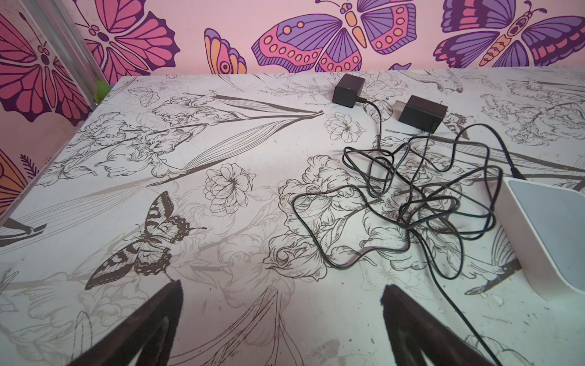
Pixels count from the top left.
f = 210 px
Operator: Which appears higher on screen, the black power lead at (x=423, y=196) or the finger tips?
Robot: the black power lead at (x=423, y=196)
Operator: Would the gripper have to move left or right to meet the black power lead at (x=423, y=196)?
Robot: right
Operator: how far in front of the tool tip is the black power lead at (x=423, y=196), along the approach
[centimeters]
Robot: 12 cm
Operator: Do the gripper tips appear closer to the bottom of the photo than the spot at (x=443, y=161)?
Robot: yes
